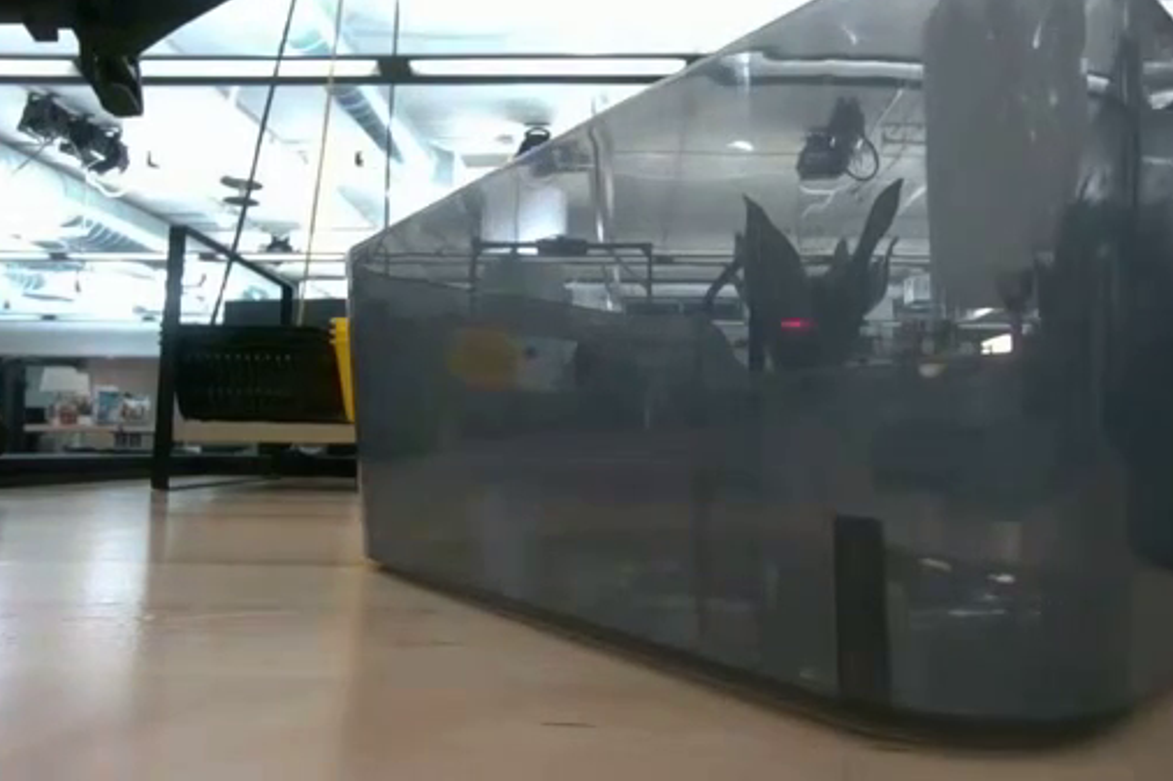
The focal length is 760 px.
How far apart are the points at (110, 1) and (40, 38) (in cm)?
3.9
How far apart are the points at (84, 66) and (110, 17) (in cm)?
4.0
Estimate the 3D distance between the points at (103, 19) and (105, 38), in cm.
1.1
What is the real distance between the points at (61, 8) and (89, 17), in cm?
1.3
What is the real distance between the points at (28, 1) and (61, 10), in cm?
2.9
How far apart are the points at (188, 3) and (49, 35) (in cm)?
6.9
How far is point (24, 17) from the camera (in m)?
0.373
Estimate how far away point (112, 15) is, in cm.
39.8
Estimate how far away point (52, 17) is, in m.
0.387
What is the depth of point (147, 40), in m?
0.409
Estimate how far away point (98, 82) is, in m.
0.422
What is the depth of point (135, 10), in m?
0.400
